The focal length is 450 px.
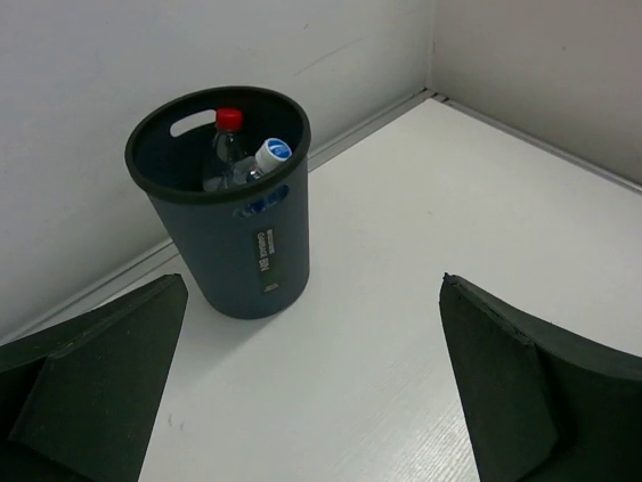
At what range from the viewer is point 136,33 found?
21.76 inches

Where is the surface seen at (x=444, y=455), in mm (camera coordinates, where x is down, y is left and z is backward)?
(229, -132, -478)

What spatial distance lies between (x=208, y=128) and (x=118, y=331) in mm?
481

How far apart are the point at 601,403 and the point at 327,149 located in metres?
0.821

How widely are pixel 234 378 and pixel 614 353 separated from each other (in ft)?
1.703

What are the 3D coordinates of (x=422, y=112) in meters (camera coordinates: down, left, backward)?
(-0.265, -0.209, -0.909)

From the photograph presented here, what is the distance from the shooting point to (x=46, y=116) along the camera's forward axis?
536 mm

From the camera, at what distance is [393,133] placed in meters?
0.863

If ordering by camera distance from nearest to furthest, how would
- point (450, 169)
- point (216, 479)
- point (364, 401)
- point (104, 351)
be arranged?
point (104, 351) < point (216, 479) < point (364, 401) < point (450, 169)

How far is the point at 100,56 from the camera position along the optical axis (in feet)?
1.771

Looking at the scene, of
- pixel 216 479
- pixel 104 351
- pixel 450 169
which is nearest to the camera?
pixel 104 351

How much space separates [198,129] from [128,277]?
0.887ft

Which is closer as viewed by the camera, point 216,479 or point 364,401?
point 216,479

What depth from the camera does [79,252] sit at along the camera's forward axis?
0.661m

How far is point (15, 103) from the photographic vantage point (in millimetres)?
508

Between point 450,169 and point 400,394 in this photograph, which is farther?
point 450,169

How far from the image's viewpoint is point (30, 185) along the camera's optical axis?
22.28 inches

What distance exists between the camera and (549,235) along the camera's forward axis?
0.670m

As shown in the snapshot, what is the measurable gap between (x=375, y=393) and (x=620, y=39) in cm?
67.6

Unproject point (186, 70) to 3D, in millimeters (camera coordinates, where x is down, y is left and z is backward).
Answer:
(-240, 189, -621)

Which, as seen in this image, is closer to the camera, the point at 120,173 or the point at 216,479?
the point at 216,479

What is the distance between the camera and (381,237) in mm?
687

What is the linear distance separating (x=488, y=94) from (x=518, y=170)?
0.246 m
